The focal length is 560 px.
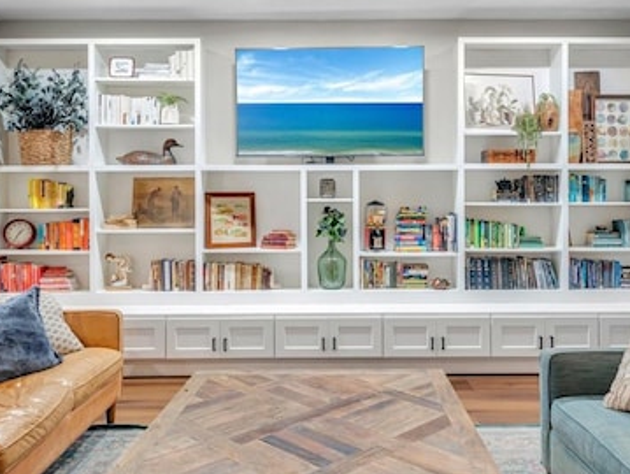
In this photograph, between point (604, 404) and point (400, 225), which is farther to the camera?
point (400, 225)

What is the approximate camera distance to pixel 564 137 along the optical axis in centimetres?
403

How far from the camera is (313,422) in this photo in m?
2.15

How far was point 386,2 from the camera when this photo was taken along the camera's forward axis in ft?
12.5

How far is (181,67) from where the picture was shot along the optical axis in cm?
417

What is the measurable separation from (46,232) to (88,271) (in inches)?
16.9

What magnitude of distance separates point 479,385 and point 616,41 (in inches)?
107

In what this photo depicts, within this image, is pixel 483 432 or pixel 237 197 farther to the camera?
pixel 237 197

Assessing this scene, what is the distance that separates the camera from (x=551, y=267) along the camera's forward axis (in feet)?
13.9

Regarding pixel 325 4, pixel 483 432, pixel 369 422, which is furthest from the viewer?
pixel 325 4

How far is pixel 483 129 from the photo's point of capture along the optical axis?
13.5 ft

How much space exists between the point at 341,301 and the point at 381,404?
1.96 m

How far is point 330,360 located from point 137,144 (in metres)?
2.26

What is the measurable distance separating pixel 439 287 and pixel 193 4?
2762mm

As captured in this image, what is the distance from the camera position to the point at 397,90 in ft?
13.7

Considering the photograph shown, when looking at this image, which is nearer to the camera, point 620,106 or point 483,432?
point 483,432

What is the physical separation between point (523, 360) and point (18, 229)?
3.91 meters

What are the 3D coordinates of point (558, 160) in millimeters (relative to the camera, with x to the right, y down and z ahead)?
(1862, -587, 4114)

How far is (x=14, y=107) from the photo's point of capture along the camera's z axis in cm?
405

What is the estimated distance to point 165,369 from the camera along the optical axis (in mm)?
4102

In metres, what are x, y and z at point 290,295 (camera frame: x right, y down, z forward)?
(-0.18, 0.43, 4.26)

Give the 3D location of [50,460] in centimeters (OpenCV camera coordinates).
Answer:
(-117, 98, 261)

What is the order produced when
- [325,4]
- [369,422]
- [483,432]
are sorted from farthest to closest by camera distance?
[325,4] → [483,432] → [369,422]
